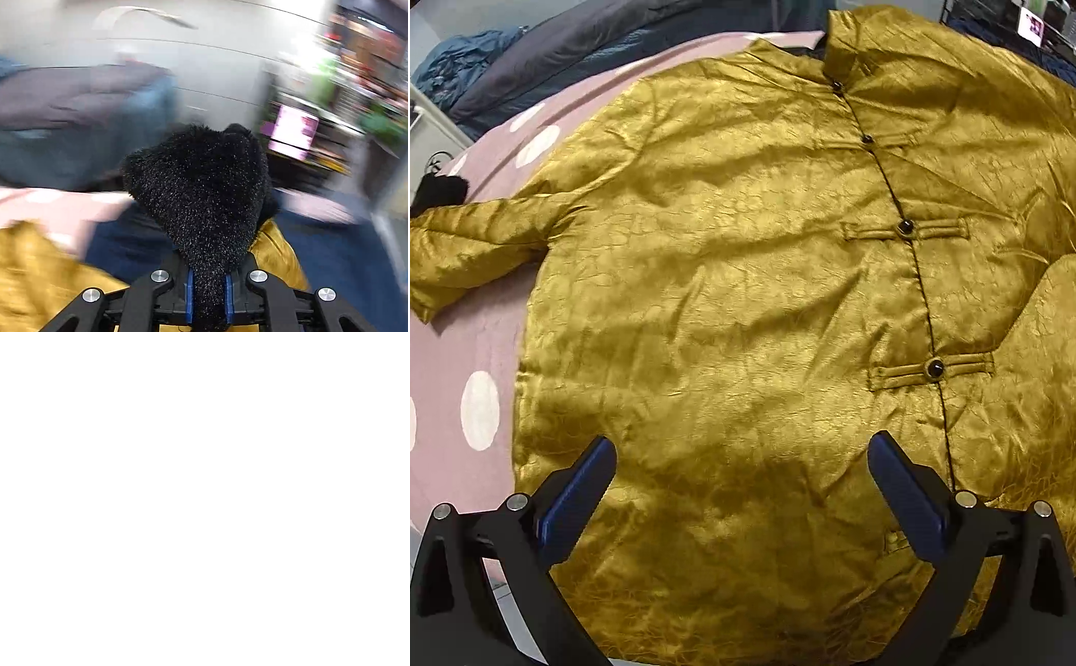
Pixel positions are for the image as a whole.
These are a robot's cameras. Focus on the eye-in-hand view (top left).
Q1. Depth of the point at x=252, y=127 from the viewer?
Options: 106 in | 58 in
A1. 58 in

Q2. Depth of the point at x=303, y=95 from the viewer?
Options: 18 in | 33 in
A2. 33 in

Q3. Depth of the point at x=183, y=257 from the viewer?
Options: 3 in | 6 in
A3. 3 in

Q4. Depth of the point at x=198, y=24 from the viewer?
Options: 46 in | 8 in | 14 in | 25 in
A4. 46 in

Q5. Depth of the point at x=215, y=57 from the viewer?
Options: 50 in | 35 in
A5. 50 in

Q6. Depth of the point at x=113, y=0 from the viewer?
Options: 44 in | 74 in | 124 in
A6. 44 in

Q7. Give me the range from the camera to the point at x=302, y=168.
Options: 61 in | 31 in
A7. 31 in

